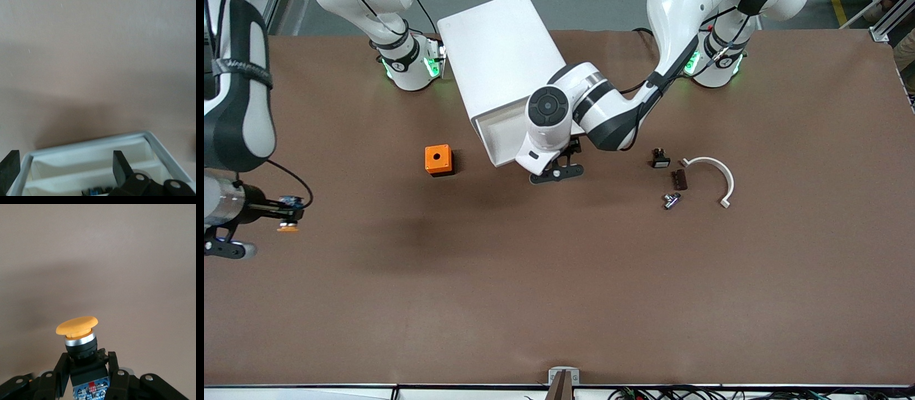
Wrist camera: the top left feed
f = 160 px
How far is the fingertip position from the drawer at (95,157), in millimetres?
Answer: About 206mm.
